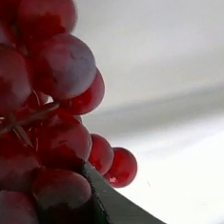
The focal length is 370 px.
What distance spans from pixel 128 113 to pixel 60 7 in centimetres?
18.3

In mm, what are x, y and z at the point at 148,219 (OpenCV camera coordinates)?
(8, 25, 91)

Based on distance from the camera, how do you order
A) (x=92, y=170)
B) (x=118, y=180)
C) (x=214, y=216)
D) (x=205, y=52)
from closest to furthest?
(x=92, y=170), (x=118, y=180), (x=205, y=52), (x=214, y=216)

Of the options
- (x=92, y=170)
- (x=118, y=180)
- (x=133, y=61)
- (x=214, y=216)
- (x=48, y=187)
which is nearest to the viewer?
(x=48, y=187)

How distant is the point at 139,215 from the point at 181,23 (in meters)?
0.23

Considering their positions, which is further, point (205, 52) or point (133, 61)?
point (205, 52)

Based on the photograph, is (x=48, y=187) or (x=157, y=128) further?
(x=157, y=128)

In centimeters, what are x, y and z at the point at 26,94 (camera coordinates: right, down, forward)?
(-2.7, -0.6, 11.4)

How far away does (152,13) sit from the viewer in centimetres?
27.4

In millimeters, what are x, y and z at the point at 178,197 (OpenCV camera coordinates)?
(66, 88, 401)

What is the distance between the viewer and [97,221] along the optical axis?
0.10 meters

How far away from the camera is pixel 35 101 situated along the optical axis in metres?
0.13

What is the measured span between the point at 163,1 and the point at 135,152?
0.13 m

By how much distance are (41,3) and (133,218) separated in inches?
3.05

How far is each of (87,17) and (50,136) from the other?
141 millimetres

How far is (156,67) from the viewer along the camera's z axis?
0.30m

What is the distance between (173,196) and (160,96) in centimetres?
12.8

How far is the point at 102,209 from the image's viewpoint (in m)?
0.10

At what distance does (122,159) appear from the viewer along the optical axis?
16.8 centimetres

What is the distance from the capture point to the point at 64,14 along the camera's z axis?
5.09 inches

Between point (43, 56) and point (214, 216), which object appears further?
point (214, 216)

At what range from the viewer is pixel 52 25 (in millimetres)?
127

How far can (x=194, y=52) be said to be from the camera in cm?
31.4
